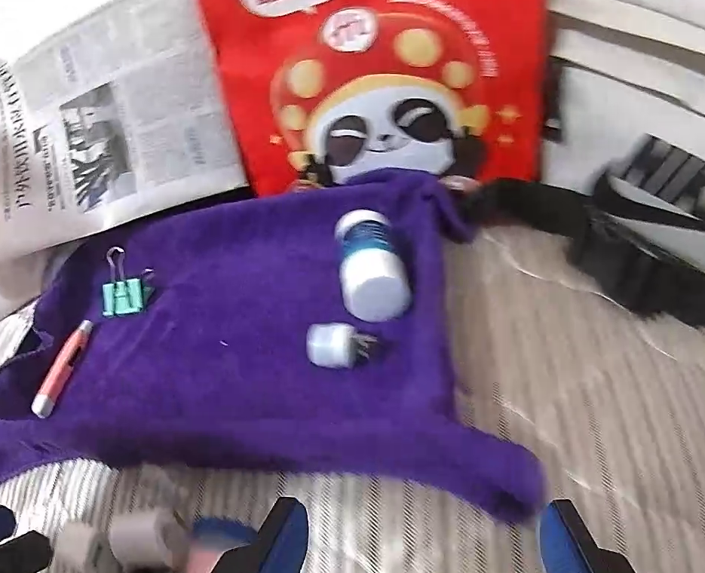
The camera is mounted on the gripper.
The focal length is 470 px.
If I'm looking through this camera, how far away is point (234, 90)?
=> I'd estimate 32.5cm.
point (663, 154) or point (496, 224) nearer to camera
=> Point (663, 154) is closer.
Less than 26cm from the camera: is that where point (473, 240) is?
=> No.
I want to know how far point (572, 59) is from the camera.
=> Maybe 26.8cm.
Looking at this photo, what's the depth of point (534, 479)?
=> Roughly 17.1cm from the viewpoint.
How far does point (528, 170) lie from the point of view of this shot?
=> The depth is 33.6cm.
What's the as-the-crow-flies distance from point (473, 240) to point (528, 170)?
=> That's roughly 7.4cm.
